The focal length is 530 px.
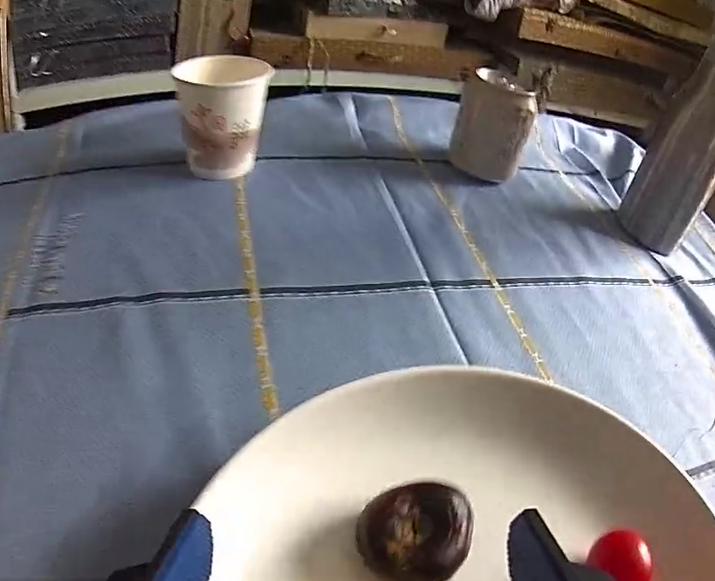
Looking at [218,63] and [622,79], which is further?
[622,79]

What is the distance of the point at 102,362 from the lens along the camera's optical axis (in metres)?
0.252

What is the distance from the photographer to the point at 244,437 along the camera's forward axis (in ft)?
0.765

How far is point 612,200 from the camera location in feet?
1.599

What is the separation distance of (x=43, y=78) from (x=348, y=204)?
1067mm

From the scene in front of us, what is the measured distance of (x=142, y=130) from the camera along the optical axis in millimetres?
435

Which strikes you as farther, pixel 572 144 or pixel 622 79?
pixel 622 79

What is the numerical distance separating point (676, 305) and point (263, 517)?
1.204ft

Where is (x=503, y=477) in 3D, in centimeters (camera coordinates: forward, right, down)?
(22.4, 6.8, 8.4)

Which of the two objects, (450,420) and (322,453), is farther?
(450,420)

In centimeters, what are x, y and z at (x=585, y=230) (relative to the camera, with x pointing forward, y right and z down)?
(43.2, 19.8, -5.9)

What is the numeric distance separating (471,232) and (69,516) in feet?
1.064

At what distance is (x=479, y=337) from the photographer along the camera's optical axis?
308 mm

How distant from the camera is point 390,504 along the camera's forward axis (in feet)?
0.613

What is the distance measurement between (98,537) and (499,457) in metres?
0.184

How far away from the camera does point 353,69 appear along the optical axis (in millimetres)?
1226

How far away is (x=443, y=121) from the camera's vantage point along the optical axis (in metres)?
0.524
